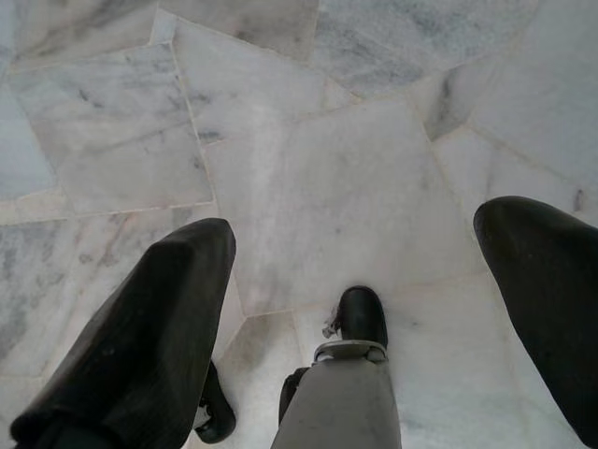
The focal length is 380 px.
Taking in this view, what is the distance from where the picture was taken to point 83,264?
729mm

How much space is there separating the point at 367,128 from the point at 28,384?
822mm

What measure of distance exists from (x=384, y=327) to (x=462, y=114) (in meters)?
0.37

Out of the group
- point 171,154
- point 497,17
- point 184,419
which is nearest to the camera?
point 184,419

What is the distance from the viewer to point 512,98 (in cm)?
58.5

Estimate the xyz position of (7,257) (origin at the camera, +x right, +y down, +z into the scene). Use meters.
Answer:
(-0.601, 0.070, 0.768)

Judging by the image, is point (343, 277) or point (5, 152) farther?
point (5, 152)

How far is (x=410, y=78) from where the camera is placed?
0.62 meters

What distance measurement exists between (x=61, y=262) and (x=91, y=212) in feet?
0.39

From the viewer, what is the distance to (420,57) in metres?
0.61

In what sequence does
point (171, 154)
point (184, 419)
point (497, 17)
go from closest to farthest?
point (184, 419), point (497, 17), point (171, 154)

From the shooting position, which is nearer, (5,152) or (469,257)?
(469,257)

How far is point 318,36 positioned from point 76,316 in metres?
0.69

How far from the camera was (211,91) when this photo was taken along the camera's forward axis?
684mm

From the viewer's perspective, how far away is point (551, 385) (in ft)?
0.25

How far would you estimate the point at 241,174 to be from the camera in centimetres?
67.0

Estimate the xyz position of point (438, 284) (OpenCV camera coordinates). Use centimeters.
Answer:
(22.6, 9.9, 60.2)

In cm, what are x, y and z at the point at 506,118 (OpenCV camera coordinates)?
(32.9, -16.6, 58.6)

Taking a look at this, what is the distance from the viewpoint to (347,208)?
0.63 meters

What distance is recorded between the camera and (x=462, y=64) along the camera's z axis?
0.60 m

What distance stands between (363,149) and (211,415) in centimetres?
51.8

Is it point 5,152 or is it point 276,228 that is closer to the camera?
point 276,228

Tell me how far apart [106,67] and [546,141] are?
0.80 meters
